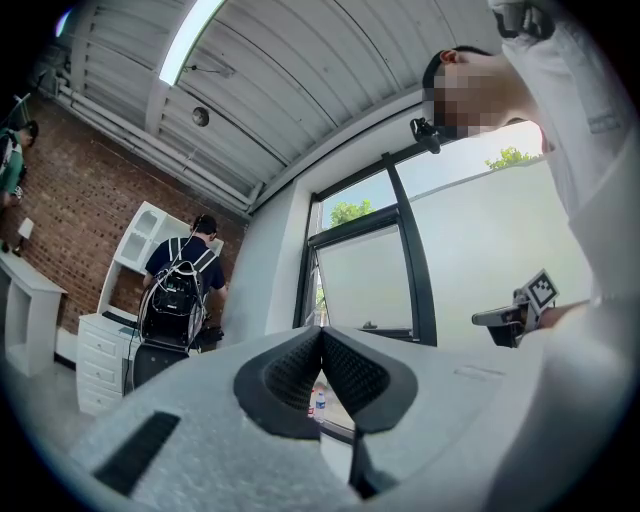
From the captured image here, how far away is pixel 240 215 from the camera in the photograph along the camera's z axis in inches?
86.69

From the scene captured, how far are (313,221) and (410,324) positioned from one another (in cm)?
131.1

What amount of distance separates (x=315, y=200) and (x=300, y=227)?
51.0 centimetres

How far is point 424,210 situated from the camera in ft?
3.02

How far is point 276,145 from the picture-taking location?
1561 mm

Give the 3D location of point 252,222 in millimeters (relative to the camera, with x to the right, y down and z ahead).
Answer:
(-1056, -471, 2195)

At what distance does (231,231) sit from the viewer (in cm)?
204.2

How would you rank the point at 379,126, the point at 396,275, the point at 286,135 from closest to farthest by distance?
1. the point at 396,275
2. the point at 379,126
3. the point at 286,135

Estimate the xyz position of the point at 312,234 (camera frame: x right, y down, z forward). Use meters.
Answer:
(-0.085, -0.192, 1.559)

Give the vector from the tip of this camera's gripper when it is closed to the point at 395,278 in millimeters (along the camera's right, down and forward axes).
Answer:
(484, 116, 813)

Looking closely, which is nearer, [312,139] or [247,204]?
[312,139]

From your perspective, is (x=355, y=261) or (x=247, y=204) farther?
(x=247, y=204)

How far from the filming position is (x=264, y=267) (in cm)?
129.4

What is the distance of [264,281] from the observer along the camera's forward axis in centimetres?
120.0

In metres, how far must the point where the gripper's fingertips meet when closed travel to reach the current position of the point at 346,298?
1.08

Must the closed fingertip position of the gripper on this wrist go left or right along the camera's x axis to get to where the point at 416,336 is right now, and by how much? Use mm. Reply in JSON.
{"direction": "right", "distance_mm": 465}

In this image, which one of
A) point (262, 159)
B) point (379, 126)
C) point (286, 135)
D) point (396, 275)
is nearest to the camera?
point (396, 275)

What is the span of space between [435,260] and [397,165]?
1001 mm

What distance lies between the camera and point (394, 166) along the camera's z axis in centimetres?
112.7

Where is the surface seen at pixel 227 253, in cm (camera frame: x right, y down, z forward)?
(-131.1, 1.0, 192.6)

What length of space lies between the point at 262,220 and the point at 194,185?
1108 millimetres

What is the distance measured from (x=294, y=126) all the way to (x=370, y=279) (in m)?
1.73

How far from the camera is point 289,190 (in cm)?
169.5

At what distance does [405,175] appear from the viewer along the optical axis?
113.6 cm

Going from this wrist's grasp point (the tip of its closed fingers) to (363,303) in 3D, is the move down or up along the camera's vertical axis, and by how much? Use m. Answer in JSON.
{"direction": "down", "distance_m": 0.308}

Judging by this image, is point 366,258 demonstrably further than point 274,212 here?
No

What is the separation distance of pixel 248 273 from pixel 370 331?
50.70 inches
